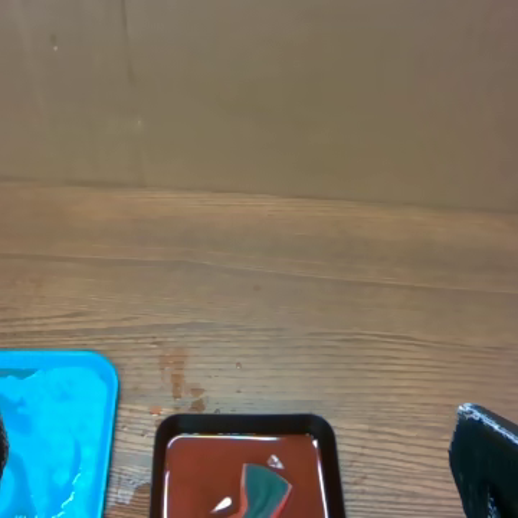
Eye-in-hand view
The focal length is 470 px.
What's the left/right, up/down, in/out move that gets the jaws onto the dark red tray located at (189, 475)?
0.041 m to the left; 0.339 m down; 0.276 m forward
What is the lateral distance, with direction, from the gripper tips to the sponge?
0.035 m to the right
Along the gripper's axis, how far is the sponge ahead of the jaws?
0.262 m
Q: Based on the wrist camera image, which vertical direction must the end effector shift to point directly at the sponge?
Down
